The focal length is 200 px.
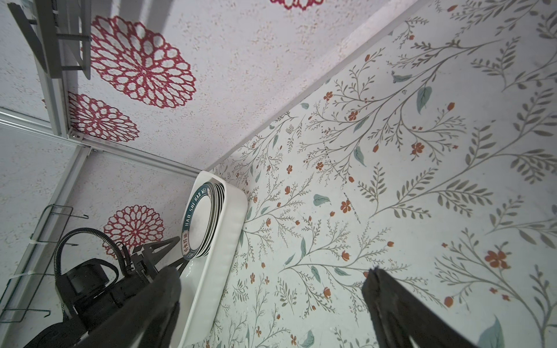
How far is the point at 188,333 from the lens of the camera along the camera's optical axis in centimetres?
38.2

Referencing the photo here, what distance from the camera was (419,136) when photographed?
0.741ft

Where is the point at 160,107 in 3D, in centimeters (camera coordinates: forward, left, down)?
(51.0, 30.4, -15.1)

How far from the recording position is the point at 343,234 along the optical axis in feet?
0.866

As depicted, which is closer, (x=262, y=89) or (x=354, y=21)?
(x=354, y=21)

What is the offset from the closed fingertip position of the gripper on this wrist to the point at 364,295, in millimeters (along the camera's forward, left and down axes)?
(6, -46, 10)

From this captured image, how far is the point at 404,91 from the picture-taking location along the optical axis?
9.93 inches

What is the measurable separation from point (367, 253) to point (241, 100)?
0.412m

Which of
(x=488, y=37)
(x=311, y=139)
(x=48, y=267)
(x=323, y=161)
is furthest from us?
(x=48, y=267)

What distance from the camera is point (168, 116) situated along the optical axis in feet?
1.771

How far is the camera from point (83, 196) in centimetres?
58.4

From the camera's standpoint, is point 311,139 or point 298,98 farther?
point 298,98

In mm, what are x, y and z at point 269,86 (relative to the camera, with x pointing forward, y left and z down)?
(450, 17, -179)

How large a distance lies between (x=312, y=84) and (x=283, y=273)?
35.3cm

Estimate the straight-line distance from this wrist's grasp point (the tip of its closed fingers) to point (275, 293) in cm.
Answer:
27.5

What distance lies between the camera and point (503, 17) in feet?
0.649

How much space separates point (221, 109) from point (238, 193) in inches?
8.74

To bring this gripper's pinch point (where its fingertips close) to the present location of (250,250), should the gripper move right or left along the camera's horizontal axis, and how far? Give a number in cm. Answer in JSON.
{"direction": "left", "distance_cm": 5.4}

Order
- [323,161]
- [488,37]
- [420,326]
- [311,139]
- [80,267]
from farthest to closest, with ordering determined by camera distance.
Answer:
[80,267] > [311,139] > [323,161] > [488,37] > [420,326]

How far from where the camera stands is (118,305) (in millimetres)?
394

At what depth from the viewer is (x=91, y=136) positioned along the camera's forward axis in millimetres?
615

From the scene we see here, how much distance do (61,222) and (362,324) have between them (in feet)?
2.425

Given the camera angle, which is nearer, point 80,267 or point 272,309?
point 272,309

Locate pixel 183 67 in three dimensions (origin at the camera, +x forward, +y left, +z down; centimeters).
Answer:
(40.9, 19.7, -20.0)

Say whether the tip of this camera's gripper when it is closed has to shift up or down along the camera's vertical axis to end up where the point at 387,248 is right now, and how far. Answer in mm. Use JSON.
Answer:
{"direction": "down", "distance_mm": 33}

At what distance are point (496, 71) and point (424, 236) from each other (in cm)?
16.7

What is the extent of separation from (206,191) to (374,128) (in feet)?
1.405
